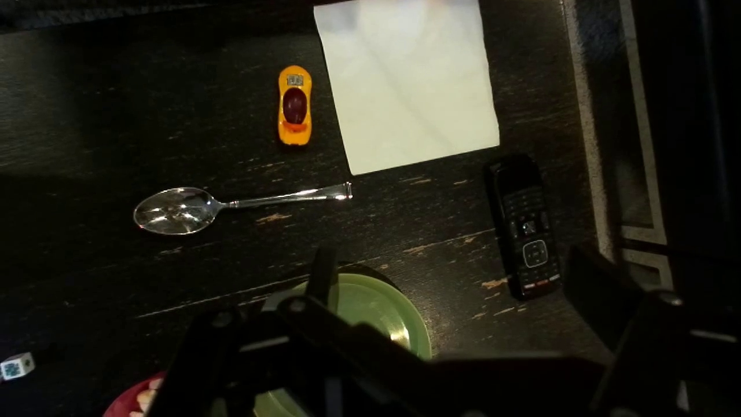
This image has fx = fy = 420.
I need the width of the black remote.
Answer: approximately 2.2 inches
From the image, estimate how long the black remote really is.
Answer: approximately 5.9 inches
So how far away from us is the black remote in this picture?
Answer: approximately 17.3 inches
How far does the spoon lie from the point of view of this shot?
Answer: approximately 15.3 inches
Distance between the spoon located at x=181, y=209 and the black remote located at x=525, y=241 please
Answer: approximately 13.4 inches
